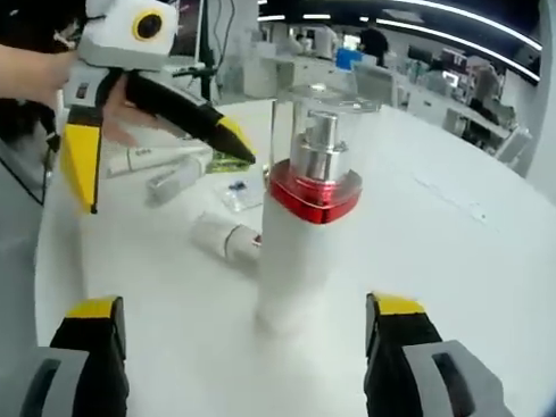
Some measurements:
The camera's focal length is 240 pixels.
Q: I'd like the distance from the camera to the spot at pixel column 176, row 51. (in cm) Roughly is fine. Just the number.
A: 59
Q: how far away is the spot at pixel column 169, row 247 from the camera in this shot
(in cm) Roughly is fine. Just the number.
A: 23
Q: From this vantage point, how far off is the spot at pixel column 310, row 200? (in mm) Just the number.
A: 95
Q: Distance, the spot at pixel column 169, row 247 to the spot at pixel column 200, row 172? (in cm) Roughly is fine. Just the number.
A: 13
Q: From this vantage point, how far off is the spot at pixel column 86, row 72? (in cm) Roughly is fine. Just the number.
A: 11
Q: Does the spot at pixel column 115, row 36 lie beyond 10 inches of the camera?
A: no
